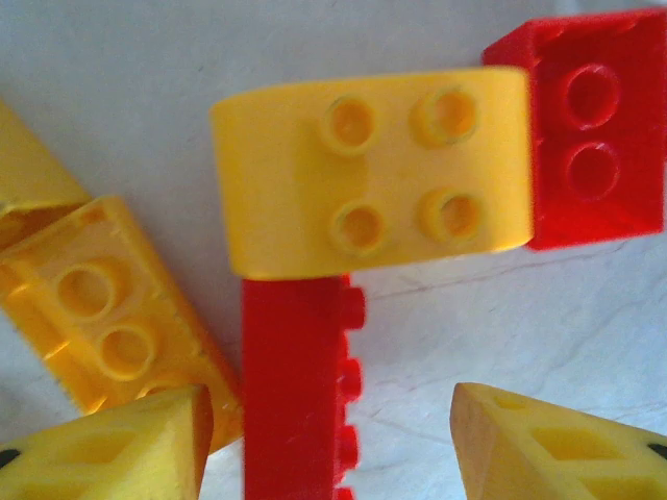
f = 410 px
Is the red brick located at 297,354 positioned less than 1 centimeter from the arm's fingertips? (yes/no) No
